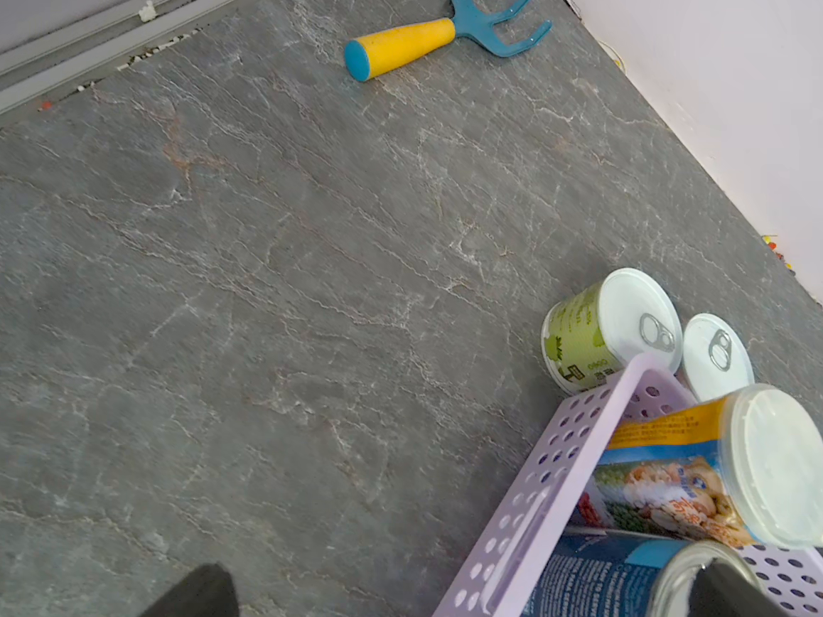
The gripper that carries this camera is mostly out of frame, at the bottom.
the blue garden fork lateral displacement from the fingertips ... 4.3 cm left
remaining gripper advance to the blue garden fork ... 33.0 cm
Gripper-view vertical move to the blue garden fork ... Up
